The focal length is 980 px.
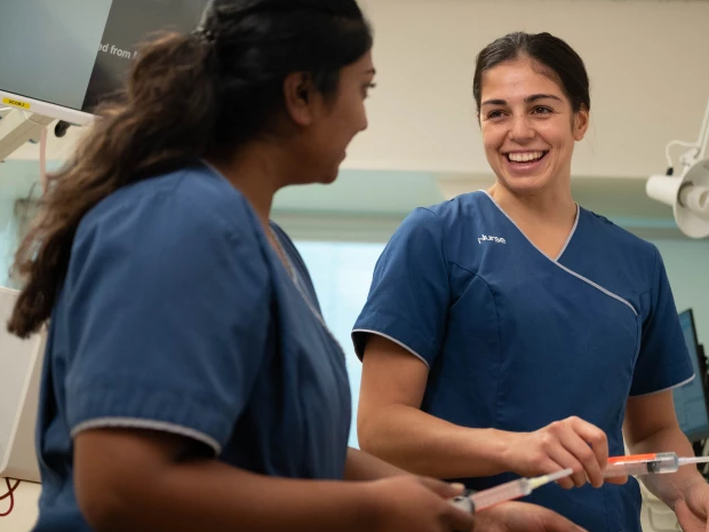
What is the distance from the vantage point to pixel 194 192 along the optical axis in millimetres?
759

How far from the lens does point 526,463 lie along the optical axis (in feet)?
3.51

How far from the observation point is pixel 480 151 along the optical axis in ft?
13.1

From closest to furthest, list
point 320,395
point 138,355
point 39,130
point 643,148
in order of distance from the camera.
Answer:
point 138,355 < point 320,395 < point 39,130 < point 643,148

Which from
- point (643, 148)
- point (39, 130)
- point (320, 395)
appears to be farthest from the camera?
point (643, 148)

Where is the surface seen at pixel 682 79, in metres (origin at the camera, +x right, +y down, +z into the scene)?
(1.32, -0.75, 3.94)

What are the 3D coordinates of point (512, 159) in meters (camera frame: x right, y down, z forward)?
(0.24, -0.16, 1.48)

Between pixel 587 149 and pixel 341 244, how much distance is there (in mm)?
1366

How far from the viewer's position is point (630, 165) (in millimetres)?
3886

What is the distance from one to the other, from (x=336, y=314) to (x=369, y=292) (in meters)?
3.23

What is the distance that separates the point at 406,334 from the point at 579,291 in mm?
269

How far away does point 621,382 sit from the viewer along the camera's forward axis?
4.45ft

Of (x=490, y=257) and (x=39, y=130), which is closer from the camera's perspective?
(x=490, y=257)

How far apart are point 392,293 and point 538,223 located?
0.29m

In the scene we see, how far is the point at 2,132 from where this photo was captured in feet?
6.55

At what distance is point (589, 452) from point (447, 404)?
0.32 metres

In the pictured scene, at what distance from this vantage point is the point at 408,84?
408cm

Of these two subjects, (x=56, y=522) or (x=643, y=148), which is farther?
(x=643, y=148)

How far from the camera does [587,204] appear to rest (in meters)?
4.28

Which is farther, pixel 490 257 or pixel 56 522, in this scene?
pixel 490 257

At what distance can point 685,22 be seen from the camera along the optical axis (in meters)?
4.00

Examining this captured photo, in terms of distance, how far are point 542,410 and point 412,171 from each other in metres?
2.77

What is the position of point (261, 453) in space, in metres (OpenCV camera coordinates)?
(-0.07, 0.15, 0.79)
